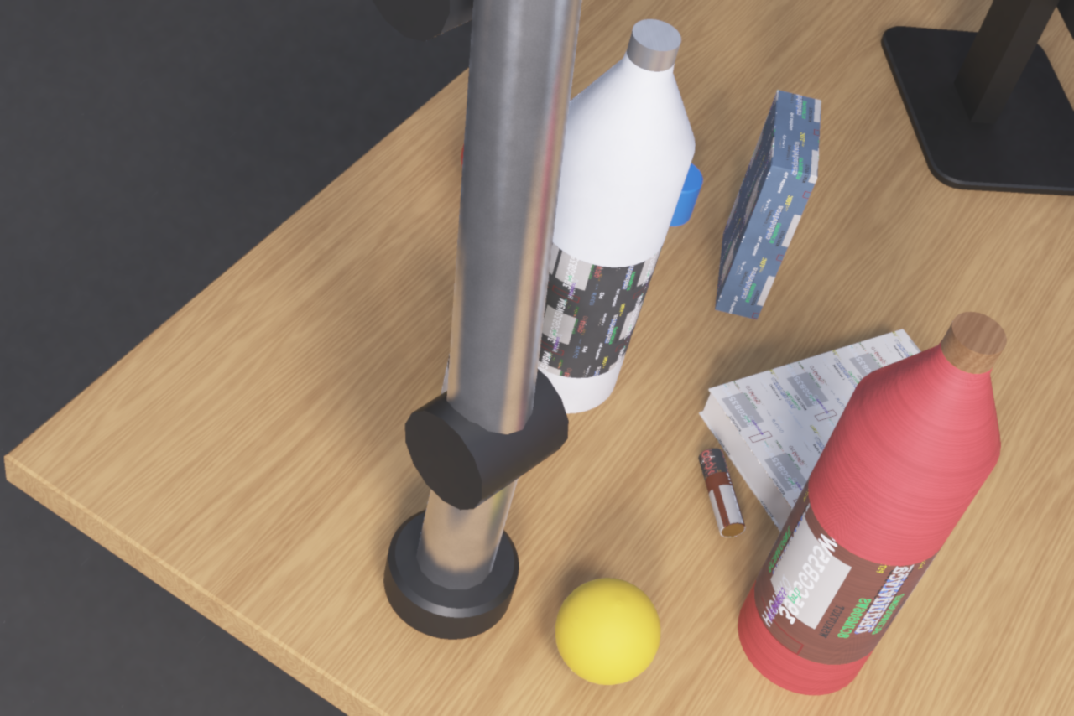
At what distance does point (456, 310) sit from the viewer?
0.849 meters

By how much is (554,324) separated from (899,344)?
0.978 ft

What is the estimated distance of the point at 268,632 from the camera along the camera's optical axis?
3.293 feet

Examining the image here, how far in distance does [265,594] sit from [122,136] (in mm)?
1249

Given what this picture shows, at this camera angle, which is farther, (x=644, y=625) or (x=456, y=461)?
(x=644, y=625)

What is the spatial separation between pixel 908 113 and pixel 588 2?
0.312 metres

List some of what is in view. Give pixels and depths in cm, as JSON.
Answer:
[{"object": "bottle", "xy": [612, 213], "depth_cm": 101.2}, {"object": "battery", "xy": [722, 493], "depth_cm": 111.9}]

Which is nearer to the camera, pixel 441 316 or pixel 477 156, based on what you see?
pixel 477 156

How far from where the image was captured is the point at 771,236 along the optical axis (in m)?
1.194

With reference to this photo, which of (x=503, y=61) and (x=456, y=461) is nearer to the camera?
(x=503, y=61)

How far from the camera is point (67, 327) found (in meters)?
1.899

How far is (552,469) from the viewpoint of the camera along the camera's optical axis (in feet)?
3.701

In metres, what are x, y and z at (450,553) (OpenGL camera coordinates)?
(-0.053, -0.120, -0.979)

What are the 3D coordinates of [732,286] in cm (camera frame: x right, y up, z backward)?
(15.1, 5.5, -123.7)

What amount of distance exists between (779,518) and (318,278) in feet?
1.265

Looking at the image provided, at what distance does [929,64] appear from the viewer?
1508 millimetres

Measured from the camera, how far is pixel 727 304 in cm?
125.3

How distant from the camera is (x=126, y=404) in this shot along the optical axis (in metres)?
1.098
